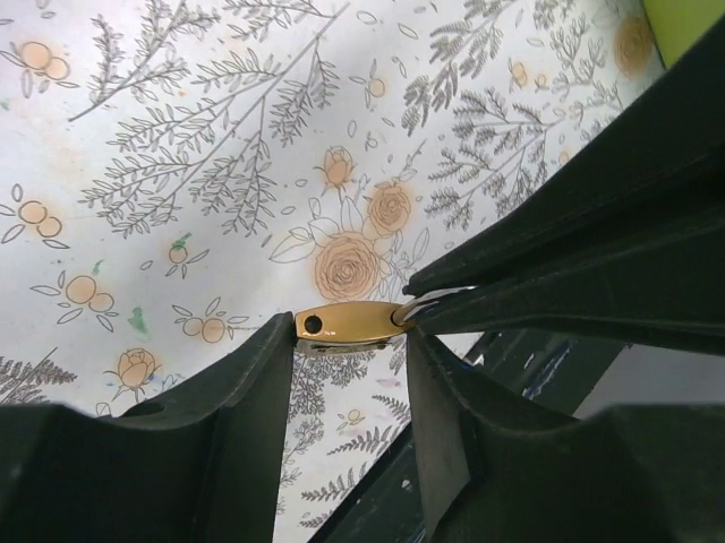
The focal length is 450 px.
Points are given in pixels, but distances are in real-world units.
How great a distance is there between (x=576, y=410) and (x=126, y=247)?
1.158 feet

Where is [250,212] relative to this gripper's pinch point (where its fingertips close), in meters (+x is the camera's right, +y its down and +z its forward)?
(-0.049, -0.049, 0.069)

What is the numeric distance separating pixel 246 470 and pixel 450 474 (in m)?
0.03

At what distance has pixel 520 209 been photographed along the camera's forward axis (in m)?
0.09

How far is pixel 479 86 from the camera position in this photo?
0.26 m

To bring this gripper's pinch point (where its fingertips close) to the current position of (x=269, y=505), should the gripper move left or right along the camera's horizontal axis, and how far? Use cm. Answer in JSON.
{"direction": "left", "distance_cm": 1.7}

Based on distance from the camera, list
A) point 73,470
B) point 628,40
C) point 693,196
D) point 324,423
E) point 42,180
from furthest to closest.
point 628,40, point 324,423, point 42,180, point 693,196, point 73,470

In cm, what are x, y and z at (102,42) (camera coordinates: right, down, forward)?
(-10.2, -9.5, 17.8)

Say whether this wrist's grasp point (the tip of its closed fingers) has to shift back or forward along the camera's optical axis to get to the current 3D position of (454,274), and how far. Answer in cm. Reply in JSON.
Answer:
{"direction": "back", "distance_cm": 4.2}

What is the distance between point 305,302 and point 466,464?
0.600 feet

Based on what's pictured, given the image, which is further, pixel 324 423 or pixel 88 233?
pixel 324 423

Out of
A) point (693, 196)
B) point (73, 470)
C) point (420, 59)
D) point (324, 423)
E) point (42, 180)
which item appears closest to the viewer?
point (73, 470)

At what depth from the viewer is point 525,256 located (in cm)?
9.4

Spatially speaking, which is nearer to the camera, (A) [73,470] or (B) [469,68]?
(A) [73,470]

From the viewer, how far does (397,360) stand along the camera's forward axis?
275mm

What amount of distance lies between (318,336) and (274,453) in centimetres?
4.2

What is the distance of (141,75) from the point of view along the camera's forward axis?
0.19 meters

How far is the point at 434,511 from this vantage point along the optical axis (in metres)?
0.09

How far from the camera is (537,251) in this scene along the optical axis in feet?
0.30

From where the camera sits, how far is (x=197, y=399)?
0.08 m

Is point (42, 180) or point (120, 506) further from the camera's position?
point (42, 180)

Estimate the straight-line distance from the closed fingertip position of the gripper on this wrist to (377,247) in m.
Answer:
0.11

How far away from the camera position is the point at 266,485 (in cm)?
9.3

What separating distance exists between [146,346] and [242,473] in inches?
6.21

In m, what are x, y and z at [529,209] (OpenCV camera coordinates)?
(0.036, -0.013, 0.090)

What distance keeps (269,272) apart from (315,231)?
32mm

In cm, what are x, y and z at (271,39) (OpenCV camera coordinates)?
(-3.8, -11.0, 20.6)
